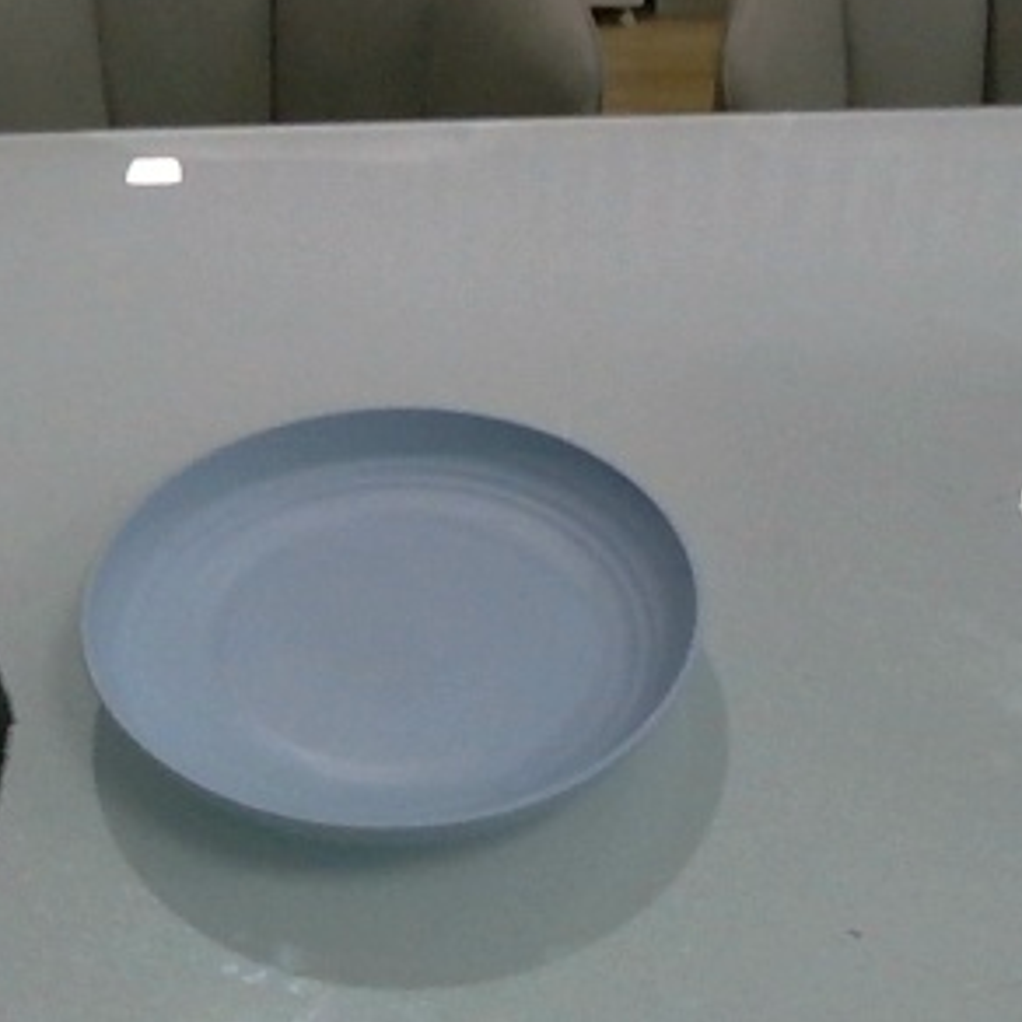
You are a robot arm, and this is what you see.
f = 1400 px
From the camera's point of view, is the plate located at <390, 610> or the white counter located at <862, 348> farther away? The more distant is the white counter.
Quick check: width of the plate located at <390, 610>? Best guess: 19.3 cm.
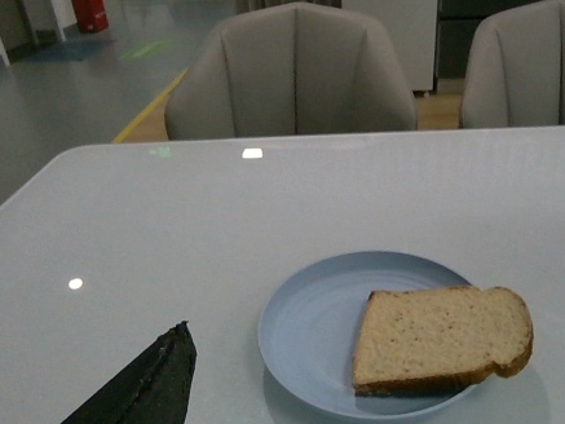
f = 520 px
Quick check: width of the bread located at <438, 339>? Best guess: 13.6 cm.
